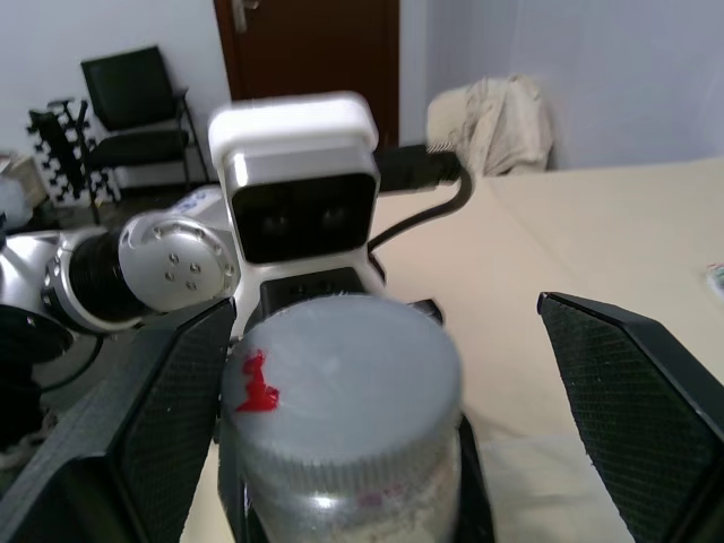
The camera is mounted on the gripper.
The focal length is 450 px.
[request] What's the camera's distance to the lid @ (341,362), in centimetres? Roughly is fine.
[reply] about 8 centimetres
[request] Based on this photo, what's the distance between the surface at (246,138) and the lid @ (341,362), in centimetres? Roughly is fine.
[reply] about 6 centimetres
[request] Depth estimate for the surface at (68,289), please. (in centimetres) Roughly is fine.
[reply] about 24 centimetres
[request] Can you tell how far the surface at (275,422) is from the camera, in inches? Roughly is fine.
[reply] about 3 inches
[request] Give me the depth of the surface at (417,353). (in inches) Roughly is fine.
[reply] about 3 inches
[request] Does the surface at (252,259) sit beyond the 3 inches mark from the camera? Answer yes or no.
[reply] yes
